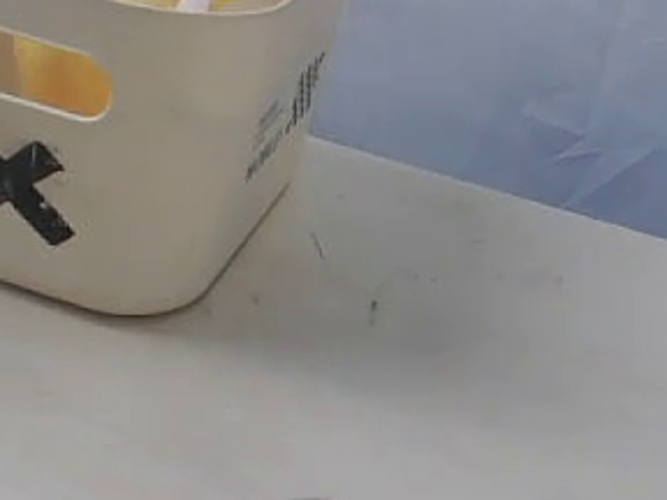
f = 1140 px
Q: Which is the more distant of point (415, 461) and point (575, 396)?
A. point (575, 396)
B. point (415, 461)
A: A
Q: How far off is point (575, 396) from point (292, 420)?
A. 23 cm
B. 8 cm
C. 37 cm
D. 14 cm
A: D
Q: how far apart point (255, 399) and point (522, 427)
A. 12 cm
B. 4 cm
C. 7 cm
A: A
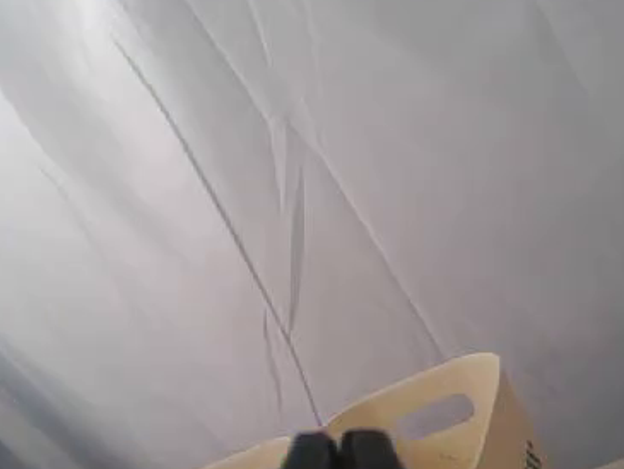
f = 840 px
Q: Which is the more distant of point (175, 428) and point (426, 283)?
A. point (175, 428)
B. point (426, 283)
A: A
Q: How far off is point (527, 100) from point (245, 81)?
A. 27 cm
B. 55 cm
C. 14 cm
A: A
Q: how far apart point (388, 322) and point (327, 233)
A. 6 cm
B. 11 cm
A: B
